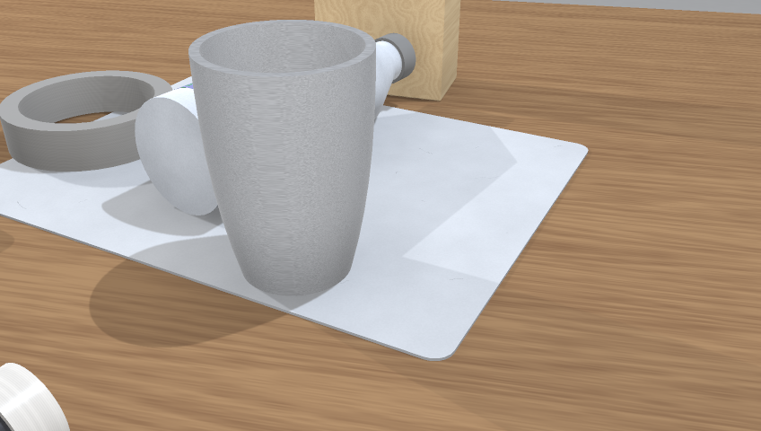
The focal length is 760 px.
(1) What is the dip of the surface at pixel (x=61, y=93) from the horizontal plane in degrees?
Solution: Roughly 90°
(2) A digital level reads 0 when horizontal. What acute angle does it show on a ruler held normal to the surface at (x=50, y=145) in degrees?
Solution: Roughly 0°
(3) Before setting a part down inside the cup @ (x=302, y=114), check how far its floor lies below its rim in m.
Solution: Roughly 0.097 m
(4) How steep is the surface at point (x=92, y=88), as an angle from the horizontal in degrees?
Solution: Roughly 90°
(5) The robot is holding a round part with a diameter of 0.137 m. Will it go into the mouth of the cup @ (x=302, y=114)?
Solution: Nope
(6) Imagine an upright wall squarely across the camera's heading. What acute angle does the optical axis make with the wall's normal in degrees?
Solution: Roughly 30°
